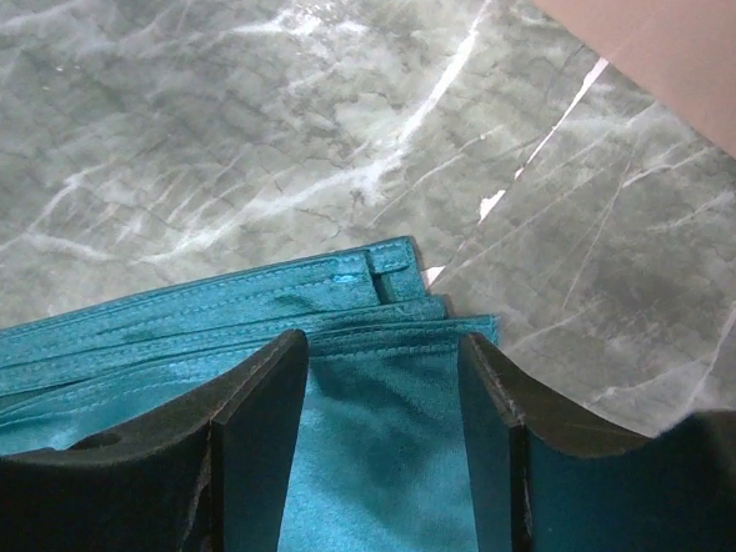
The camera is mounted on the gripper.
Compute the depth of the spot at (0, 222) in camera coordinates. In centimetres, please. 18.2 cm.
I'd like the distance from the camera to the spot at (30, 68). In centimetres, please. 18.2 cm.
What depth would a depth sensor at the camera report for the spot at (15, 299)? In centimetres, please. 18.1 cm.
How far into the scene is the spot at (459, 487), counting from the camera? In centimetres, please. 15.9 cm.
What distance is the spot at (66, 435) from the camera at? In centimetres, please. 17.5 cm.
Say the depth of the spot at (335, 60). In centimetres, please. 16.8 cm.
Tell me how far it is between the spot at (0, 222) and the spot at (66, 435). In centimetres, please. 7.2 cm.
